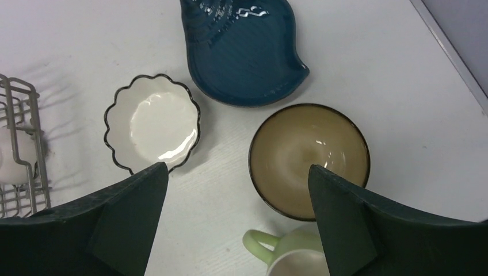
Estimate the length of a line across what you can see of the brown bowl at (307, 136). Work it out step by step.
Actual size ≈ 12.8 cm
Opposite edges: (257, 191), (355, 125)
Size in the image = √((355 − 257)² + (191 − 125)²) = 118 px
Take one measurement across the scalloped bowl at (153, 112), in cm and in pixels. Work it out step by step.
Actual size ≈ 12.9 cm
Opposite edges: (106, 124), (199, 124)
Size in the image = 199 − 106 = 93 px
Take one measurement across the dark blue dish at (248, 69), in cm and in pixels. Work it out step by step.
Actual size ≈ 14.9 cm
Opposite edges: (187, 53), (296, 53)
Size in the image = 296 − 187 = 109 px
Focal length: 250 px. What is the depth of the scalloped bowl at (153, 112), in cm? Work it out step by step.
Depth = focal length × actual size ÷ size in the image = 250 × 12.9 ÷ 93 = 34.7 cm
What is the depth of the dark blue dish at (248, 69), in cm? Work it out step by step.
Depth = focal length × actual size ÷ size in the image = 250 × 14.9 ÷ 109 = 34.2 cm
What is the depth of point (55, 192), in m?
0.402
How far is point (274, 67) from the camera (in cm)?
33.5
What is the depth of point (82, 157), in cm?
39.8
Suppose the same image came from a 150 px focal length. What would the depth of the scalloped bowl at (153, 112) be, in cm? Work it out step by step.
Depth = focal length × actual size ÷ size in the image = 150 × 12.9 ÷ 93 = 20.8 cm
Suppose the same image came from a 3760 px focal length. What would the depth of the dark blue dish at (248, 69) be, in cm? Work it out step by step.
Depth = focal length × actual size ÷ size in the image = 3760 × 14.9 ÷ 109 = 514.0 cm
